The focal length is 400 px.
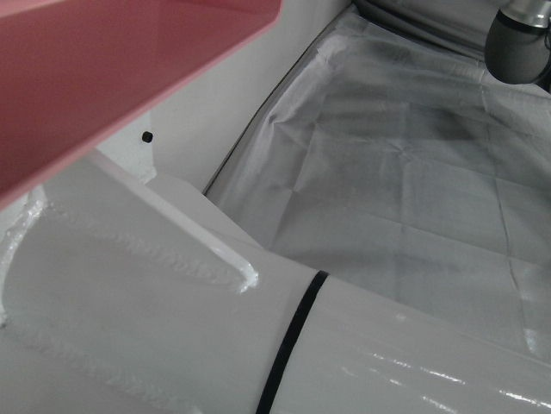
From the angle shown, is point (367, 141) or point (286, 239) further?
point (367, 141)

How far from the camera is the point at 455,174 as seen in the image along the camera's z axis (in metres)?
0.75

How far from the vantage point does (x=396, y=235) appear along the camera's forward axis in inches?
24.05

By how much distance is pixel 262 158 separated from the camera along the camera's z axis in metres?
0.67

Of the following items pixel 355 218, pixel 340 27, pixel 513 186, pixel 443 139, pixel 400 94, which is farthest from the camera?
pixel 340 27

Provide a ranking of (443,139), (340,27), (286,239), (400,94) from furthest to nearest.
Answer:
(340,27) → (400,94) → (443,139) → (286,239)

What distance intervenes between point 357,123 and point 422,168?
15.7 centimetres

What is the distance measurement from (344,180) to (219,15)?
0.44 metres

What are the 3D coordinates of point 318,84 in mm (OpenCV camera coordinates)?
(92, -267, 863)

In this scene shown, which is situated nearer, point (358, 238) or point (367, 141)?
point (358, 238)

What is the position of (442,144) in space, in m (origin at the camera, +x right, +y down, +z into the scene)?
(0.339, -0.127, 0.811)

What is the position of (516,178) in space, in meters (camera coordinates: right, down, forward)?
(0.471, -0.057, 0.778)

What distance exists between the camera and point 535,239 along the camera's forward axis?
66.5 cm

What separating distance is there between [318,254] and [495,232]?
1.051ft

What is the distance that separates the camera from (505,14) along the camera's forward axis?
69.8cm

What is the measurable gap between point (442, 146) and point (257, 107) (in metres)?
0.39

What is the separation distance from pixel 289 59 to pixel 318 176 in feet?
0.88

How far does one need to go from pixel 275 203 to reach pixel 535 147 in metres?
0.64

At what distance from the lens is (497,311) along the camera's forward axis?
0.55 metres

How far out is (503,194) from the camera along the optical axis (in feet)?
2.40

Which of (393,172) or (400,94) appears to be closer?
(393,172)

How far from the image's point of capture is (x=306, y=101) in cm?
81.1

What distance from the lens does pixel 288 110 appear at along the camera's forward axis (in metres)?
0.77
